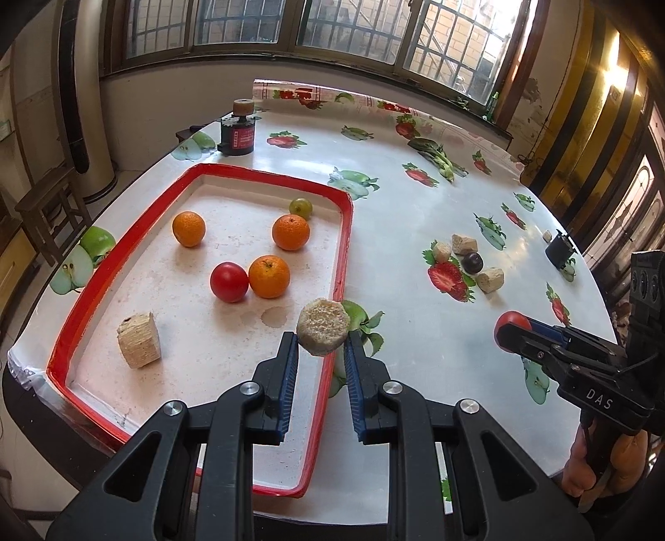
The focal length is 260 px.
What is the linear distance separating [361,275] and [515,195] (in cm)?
66.7

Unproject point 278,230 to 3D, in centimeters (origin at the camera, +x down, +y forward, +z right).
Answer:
(-3.9, 23.5, -3.8)

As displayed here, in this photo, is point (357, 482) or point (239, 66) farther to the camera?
point (239, 66)

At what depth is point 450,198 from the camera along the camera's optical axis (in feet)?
1.380

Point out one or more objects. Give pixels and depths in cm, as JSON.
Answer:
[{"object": "beige sugarcane chunk", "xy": [323, 331], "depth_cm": 10.9}, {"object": "red-rimmed tray", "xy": [345, 233], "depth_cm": 26.1}, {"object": "red tomato", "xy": [228, 281], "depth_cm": 18.7}, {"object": "green grape", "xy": [301, 207], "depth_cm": 27.1}, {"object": "cork lid", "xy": [243, 107], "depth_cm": 31.8}]

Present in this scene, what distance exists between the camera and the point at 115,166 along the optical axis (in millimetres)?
1498

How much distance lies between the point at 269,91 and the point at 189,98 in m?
1.169

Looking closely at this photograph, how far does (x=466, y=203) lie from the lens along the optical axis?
1.394 ft

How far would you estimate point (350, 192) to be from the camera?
35.2cm

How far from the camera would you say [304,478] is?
0.364 feet

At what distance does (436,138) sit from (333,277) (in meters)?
0.624

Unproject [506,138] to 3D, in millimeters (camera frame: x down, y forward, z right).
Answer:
(-813, 1077, 1133)

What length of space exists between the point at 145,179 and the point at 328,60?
132.2 cm

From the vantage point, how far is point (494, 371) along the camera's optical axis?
0.207m

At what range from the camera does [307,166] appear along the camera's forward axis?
1.256ft

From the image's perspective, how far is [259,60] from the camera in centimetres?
100.4

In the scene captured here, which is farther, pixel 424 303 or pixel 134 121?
pixel 134 121
